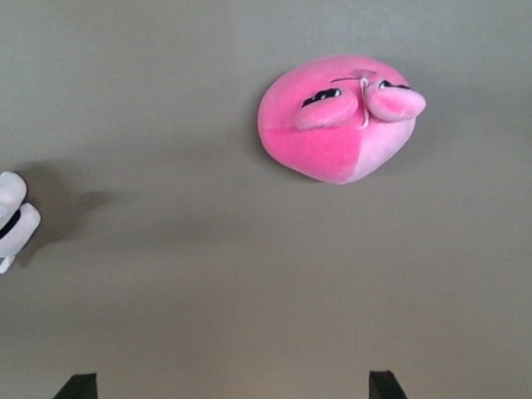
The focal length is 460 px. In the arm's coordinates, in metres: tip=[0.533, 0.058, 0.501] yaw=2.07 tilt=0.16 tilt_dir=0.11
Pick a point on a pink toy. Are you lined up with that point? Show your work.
Pink toy: pixel (338, 120)
Going straight down, the gripper lands at: (275, 159)
Offset right in the image ≈ 0.066 m
Offset up in the image ≈ 0.067 m
Image right, in the arm's axes = (cos(yaw), sin(yaw)) = (cos(2.07), sin(2.07)) = (-0.479, 0.878)
Image up, in the arm's axes = (-sin(yaw), cos(yaw)) = (-0.878, -0.479)
Move = offset right · image right + offset up · image up = 0.066 · (-0.479, 0.878) + 0.067 · (-0.878, -0.479) = (-0.090, 0.026) m
Target = tip + move = (0.533, 0.058) + (-0.090, 0.026) = (0.443, 0.084) m
Distance to move = √((-0.090)² + 0.026²) = 0.094 m
Lined up (within 0.02 m)? 0.094 ≥ 0.02, so no
